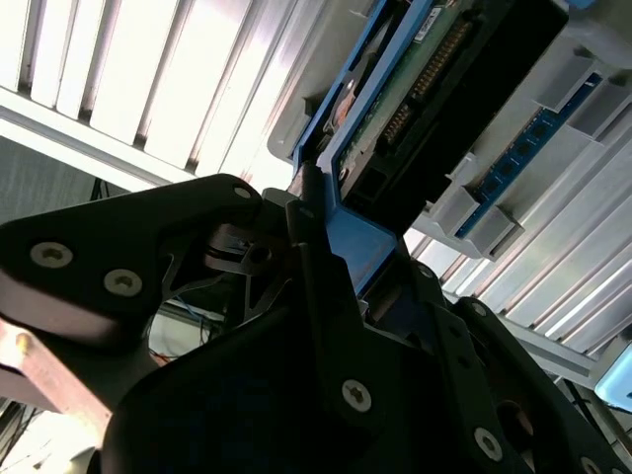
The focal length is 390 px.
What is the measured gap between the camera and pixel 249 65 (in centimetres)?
26.1

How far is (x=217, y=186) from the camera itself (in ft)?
0.358

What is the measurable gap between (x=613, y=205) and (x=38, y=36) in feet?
1.455

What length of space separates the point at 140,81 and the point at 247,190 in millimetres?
201

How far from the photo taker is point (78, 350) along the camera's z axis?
2.65 inches

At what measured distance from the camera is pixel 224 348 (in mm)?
72

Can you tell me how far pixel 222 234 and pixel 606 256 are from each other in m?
0.373

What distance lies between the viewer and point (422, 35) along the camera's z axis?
122 mm

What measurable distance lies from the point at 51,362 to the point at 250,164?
0.244 m

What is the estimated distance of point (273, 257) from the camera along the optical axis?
0.113m

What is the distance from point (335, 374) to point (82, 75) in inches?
11.18

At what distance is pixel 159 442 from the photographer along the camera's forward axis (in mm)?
54

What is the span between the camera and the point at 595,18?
12.3 cm

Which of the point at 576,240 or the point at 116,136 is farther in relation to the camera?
the point at 576,240

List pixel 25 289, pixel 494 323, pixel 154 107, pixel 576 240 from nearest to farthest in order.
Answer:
pixel 25 289, pixel 494 323, pixel 154 107, pixel 576 240

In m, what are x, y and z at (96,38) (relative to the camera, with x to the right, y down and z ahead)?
(-0.141, -0.127, 0.250)

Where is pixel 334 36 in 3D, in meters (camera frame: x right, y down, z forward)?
(0.012, -0.126, 0.248)

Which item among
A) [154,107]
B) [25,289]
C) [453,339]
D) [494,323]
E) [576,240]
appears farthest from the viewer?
[576,240]

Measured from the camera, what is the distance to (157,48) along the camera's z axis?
0.254 metres

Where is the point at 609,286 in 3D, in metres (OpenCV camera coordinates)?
(0.277, 0.050, 0.363)

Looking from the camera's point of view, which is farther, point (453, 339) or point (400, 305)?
point (400, 305)

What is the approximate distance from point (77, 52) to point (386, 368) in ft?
0.930

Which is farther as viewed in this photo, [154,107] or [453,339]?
[154,107]
